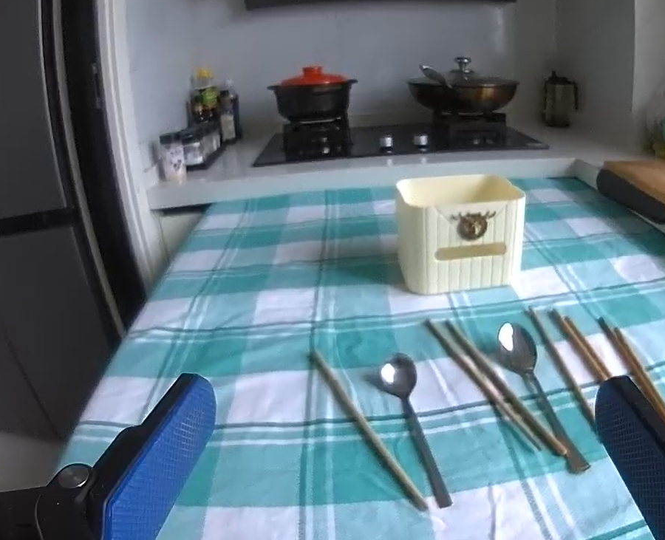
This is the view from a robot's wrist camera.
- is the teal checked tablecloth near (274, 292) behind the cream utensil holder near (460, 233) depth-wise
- yes
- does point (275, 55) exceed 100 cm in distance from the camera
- yes
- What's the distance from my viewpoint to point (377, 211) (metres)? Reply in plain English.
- Looking through the camera, point (377, 211) is about 0.898 m away.
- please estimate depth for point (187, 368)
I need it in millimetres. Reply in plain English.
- From the lens, point (187, 368) is about 505 mm away.
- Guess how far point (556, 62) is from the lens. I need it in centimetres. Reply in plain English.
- Along the camera's viewing axis, point (556, 62) is 136.7 cm out.
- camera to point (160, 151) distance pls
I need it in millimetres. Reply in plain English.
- Point (160, 151) appears at a camera distance of 1037 mm.
